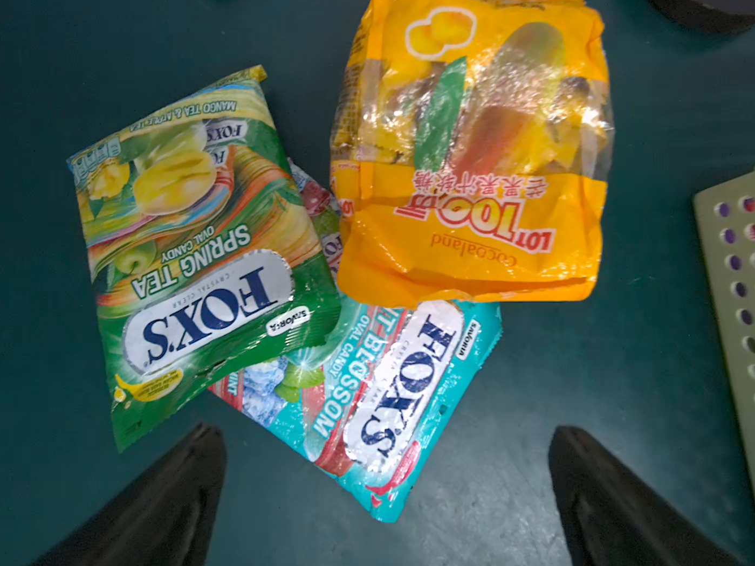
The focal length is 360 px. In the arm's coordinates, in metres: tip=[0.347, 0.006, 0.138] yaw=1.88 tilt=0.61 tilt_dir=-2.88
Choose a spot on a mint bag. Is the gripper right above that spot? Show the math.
Mint bag: pixel (379, 405)
Spot straight below the gripper: (382, 369)
Offset right in the image ≈ -0.002 m
Offset up in the image ≈ -0.018 m
Image right, in the arm's axes = (cos(yaw), sin(yaw)) = (cos(1.88), sin(1.88)) = (-0.304, 0.953)
Image up, in the arm's axes = (-sin(yaw), cos(yaw)) = (-0.953, -0.304)
Move = offset right × image right + offset up × image up = -0.002 × (-0.304, 0.953) + (-0.018) × (-0.953, -0.304) = (0.018, 0.004) m
Goal = tip + move = (0.347, 0.006) + (0.018, 0.004) = (0.365, 0.010) m
Distance to move = √(0.018² + 0.004²) = 0.018 m
Lined up (within 0.02 m)? 0.018 < 0.02, so yes
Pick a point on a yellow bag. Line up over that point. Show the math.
Yellow bag: pixel (474, 153)
Spot straight below the gripper: (382, 369)
Offset right in the image ≈ 0.050 m
Offset up in the image ≈ 0.107 m
Image right, in the arm's axes = (cos(yaw), sin(yaw)) = (cos(1.88), sin(1.88)) = (-0.304, 0.953)
Image up, in the arm's axes = (-sin(yaw), cos(yaw)) = (-0.953, -0.304)
Move = offset right × image right + offset up × image up = 0.050 × (-0.304, 0.953) + 0.107 × (-0.953, -0.304) = (-0.117, 0.015) m
Goal = tip + move = (0.347, 0.006) + (-0.117, 0.015) = (0.230, 0.021) m
Distance to move = √((-0.117)² + 0.015²) = 0.118 m
Lined up to begin with (within 0.02 m)? 0.118 ≥ 0.02, so no
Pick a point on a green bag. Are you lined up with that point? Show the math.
Green bag: pixel (201, 259)
Spot straight below the gripper: (382, 369)
Offset right in the image ≈ -0.095 m
Offset up in the image ≈ 0.057 m
Image right, in the arm's axes = (cos(yaw), sin(yaw)) = (cos(1.88), sin(1.88)) = (-0.304, 0.953)
Image up, in the arm's axes = (-sin(yaw), cos(yaw)) = (-0.953, -0.304)
Move = offset right × image right + offset up × image up = -0.095 × (-0.304, 0.953) + 0.057 × (-0.953, -0.304) = (-0.025, -0.108) m
Goal = tip + move = (0.347, 0.006) + (-0.025, -0.108) = (0.322, -0.102) m
Distance to move = √((-0.025)² + (-0.108)²) = 0.111 m
Lined up (within 0.02 m)? 0.111 ≥ 0.02, so no
